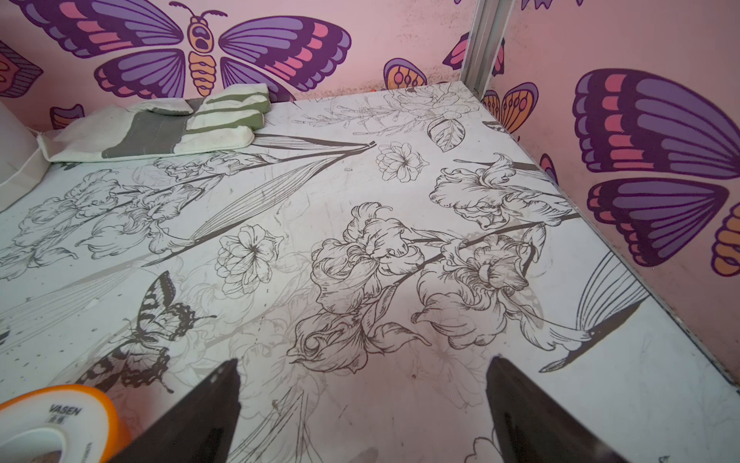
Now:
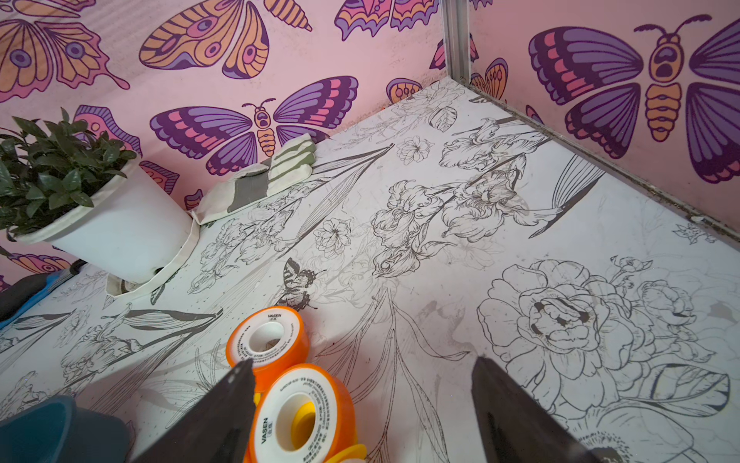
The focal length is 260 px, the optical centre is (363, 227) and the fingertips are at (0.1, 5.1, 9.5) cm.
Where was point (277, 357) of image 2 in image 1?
out of view
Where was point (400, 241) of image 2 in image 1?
[347, 306]
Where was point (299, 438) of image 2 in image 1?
out of view
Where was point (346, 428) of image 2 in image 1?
out of view
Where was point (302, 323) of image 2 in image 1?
[119, 434]
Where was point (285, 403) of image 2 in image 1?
out of view
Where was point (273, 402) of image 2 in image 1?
out of view
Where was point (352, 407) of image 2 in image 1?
out of view
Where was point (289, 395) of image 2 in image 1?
out of view
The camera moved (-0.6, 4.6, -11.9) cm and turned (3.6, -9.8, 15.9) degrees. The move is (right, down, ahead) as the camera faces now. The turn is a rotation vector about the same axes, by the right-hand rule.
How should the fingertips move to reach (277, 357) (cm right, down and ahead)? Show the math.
In image 1: out of view, so can't triangulate
Depth ≈ 22.5 cm
Right of the camera ≈ -7.5 cm
Down from the camera ≈ 10.5 cm
Offset = (right, down, depth) − fingertips = (-7.5, 10.5, 22.5) − (0.1, 5.1, 9.5) = (-7.6, 5.4, 13.0) cm
If I closed now, would that point be between the fingertips? no
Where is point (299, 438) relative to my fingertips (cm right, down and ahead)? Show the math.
In image 1: out of view, so can't triangulate
Depth ≈ 20.0 cm
Right of the camera ≈ -5.0 cm
Down from the camera ≈ 15.1 cm
Offset = (right, down, depth) − fingertips = (-5.0, 15.1, 20.0) − (0.1, 5.1, 9.5) = (-5.1, 10.0, 10.5) cm
If I closed now, would that point be between the fingertips? no
